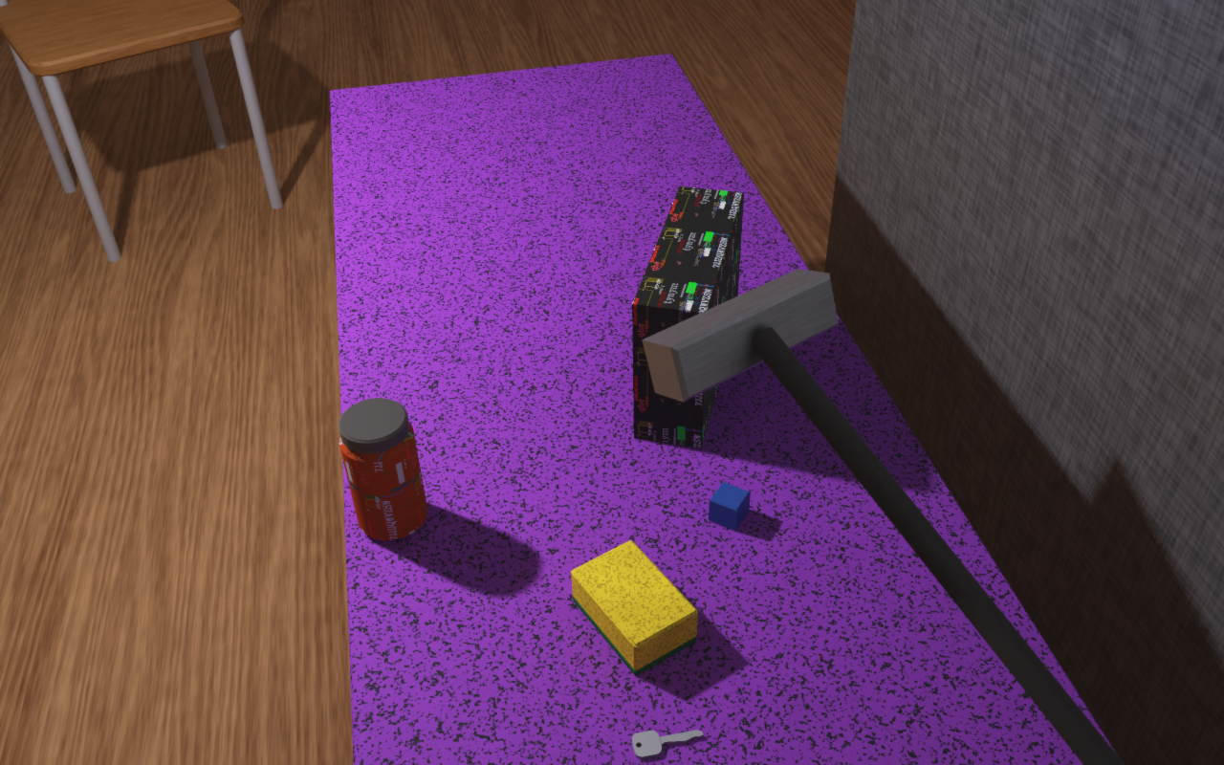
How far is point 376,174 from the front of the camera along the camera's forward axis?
1464 mm

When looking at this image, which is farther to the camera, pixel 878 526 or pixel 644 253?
pixel 644 253

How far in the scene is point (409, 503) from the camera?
36.85 inches

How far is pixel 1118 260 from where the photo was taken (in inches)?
47.24

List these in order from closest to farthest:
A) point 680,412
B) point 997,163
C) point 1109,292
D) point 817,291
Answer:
1. point 817,291
2. point 680,412
3. point 1109,292
4. point 997,163

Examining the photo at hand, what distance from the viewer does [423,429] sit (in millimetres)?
1069

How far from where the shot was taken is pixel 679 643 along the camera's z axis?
33.59 inches

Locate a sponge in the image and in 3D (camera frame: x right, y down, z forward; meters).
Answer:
(634,607), at (0.017, 0.171, 0.848)

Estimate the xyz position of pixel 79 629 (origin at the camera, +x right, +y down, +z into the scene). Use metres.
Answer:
(-0.799, 0.371, 1.674)

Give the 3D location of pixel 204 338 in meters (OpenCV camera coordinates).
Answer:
(-0.818, -0.087, 2.237)

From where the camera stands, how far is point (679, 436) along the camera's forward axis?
3.399 ft

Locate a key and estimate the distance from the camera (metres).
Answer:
(656, 742), 0.796 metres

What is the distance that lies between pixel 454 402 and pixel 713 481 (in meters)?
0.273

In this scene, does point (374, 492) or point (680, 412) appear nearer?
point (374, 492)

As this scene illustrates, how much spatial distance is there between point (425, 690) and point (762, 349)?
1.589 ft

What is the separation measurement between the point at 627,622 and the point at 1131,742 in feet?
2.633

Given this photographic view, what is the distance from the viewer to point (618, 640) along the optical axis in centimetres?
84.5

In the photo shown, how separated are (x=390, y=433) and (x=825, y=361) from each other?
1.540ft

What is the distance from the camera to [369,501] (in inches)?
36.30
